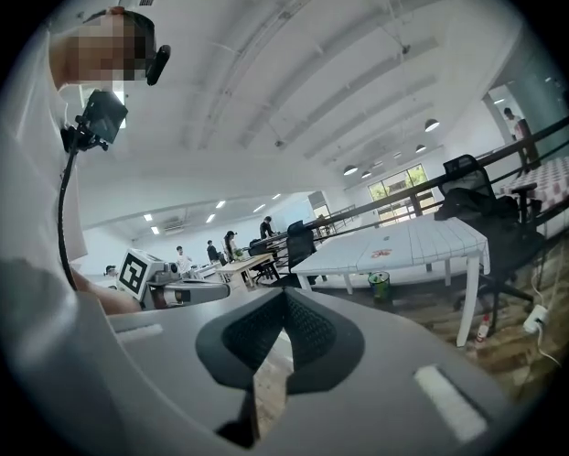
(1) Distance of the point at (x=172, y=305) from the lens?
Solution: about 16.2 centimeters
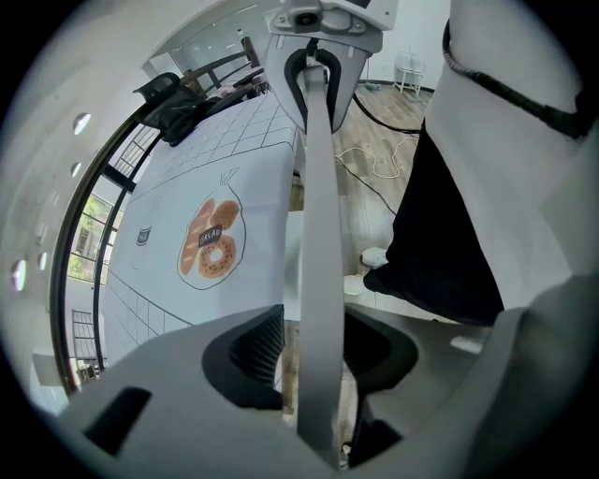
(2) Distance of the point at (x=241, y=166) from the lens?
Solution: about 23.0 centimeters
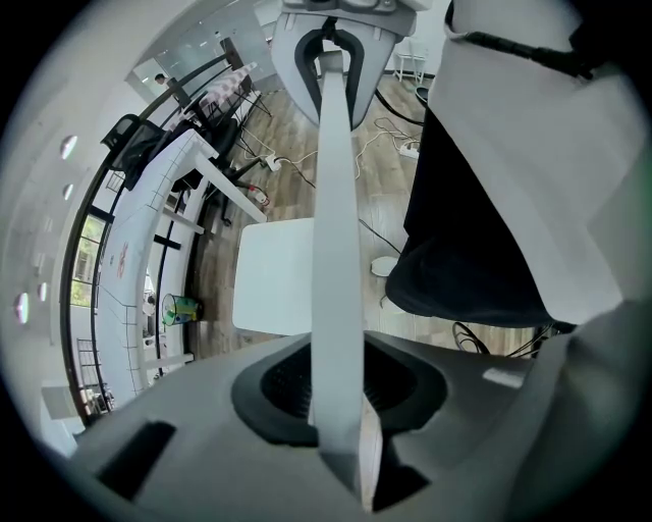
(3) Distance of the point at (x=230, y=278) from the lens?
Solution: about 101.6 centimeters
